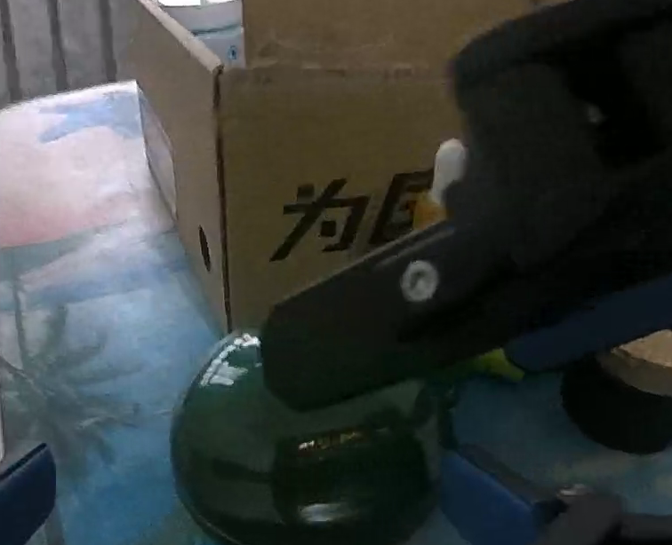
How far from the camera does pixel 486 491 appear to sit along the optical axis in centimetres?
11.5

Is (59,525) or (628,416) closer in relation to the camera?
(59,525)

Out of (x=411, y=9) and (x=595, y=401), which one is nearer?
(x=595, y=401)

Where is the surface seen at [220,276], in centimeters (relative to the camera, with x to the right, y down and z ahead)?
(-4.5, 0.2, 25.6)

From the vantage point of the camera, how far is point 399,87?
0.748ft

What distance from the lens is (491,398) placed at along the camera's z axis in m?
0.262

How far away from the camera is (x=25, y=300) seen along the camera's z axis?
0.300 meters

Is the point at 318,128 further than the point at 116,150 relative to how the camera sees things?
No

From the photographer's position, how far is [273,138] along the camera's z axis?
22.3 cm

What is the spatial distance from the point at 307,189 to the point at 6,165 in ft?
0.974

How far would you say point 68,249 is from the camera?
1.109 ft

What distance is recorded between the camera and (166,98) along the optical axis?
11.57 inches

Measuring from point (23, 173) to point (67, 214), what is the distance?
0.258 ft

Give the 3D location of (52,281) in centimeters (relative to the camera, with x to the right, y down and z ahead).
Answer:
(-14.4, 0.4, 31.4)

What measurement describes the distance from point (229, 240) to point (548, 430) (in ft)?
0.476

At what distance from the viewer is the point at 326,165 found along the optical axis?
0.777 feet

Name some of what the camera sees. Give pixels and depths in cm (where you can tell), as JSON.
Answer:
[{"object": "open cardboard box", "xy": [331, 152], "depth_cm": 23.4}, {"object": "dark green glass ball", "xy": [304, 481]}]

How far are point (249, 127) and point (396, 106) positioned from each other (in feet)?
0.178
